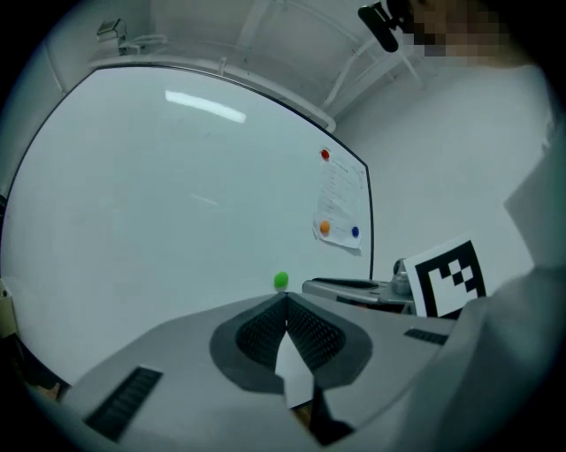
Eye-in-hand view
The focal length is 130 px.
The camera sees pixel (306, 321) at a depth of 79 mm.
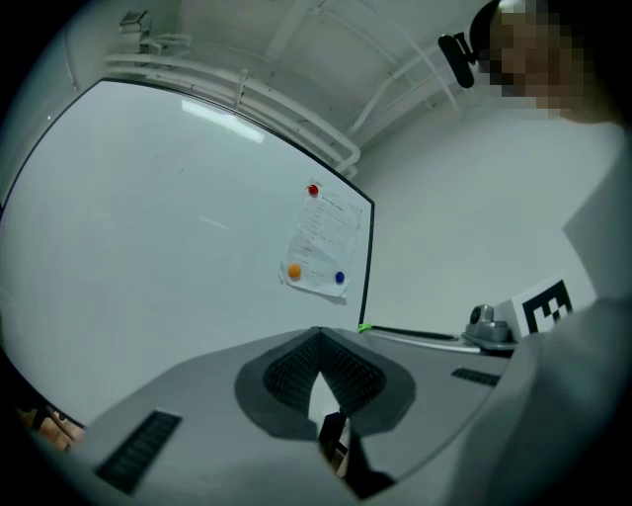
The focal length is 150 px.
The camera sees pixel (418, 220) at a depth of 1026 mm.
